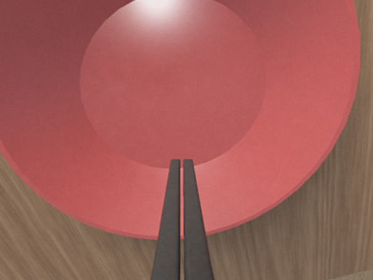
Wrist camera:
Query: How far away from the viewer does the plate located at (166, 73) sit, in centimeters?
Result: 14.6 cm
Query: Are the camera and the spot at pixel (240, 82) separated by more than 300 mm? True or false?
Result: false
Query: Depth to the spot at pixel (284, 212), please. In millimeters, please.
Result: 212 mm
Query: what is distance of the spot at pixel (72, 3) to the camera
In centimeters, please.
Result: 11.9 cm
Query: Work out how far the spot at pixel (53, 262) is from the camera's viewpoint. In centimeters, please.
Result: 21.3 cm
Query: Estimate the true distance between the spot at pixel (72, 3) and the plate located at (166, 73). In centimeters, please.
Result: 5.2 cm
